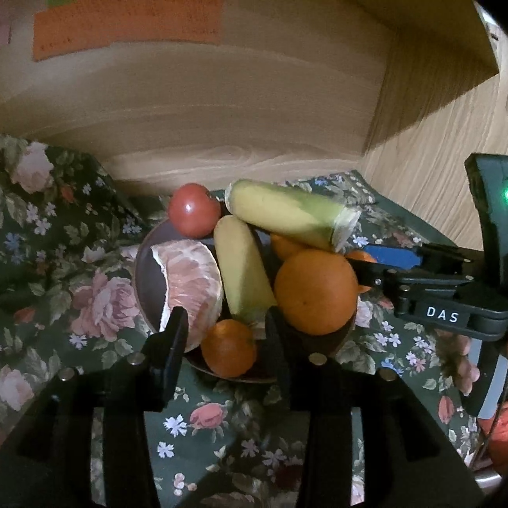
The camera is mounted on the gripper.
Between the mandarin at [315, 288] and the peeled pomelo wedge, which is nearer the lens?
The mandarin.

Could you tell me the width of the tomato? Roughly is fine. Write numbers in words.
Two inches.

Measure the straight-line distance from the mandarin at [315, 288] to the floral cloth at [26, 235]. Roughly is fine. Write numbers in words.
Nine inches.

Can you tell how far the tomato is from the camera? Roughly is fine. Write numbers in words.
Eight inches.

